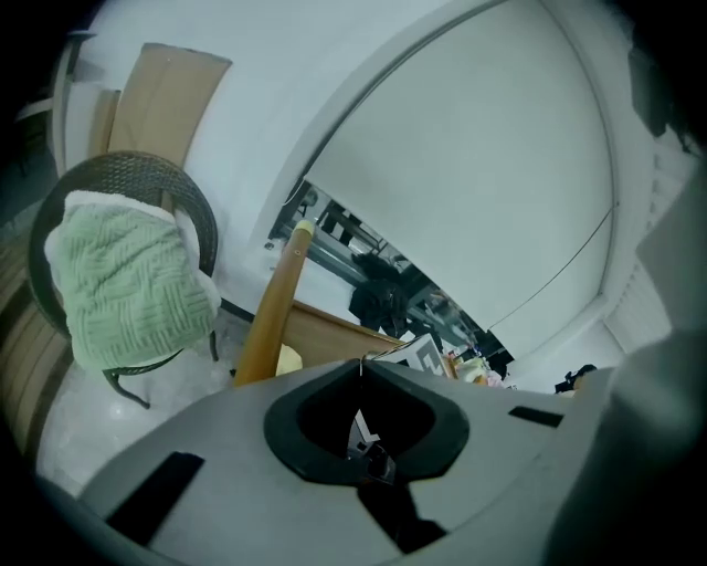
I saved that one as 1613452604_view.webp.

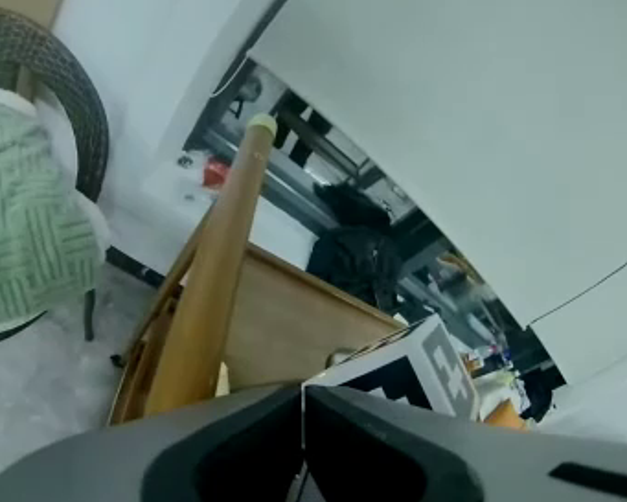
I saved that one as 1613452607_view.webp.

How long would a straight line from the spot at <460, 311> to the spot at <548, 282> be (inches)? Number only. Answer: 29.5
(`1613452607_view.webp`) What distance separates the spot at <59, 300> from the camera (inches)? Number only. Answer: 12.9
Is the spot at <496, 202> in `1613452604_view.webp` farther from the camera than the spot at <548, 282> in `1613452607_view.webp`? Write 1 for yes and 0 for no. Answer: 0
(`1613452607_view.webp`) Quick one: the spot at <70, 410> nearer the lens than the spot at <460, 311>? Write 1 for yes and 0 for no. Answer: 1
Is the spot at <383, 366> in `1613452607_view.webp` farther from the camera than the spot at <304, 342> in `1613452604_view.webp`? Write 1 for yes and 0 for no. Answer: 0
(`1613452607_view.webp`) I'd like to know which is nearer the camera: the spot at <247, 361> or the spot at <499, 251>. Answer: spot at <247, 361>
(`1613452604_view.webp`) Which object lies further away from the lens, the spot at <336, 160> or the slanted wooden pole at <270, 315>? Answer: spot at <336, 160>
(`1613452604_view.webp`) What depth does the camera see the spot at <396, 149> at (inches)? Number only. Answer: 20.9
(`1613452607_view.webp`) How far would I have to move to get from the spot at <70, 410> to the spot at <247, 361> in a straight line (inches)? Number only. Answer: 28.5
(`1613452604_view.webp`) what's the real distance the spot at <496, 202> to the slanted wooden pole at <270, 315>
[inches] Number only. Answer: 38.9
